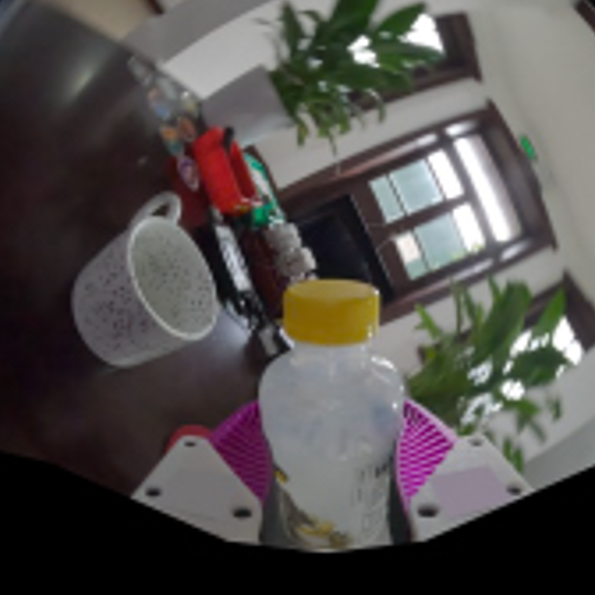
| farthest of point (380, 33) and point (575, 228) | point (575, 228) |
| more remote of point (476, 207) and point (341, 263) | point (476, 207) |
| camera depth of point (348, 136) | 9.8 ft |
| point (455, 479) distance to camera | 0.2 ft |
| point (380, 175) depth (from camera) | 10.7 ft |
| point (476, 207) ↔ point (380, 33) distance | 10.7 ft |
